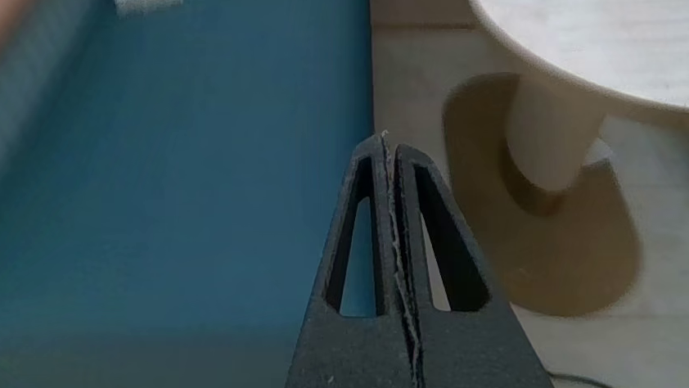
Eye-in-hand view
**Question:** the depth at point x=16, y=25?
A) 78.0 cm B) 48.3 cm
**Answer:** A

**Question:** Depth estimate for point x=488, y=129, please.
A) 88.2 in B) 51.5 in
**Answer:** B

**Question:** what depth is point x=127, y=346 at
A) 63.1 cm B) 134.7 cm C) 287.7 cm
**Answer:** A

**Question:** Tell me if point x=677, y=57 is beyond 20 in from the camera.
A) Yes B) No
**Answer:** B

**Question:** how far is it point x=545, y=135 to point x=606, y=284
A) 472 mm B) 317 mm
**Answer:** B

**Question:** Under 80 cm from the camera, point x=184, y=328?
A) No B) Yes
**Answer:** B

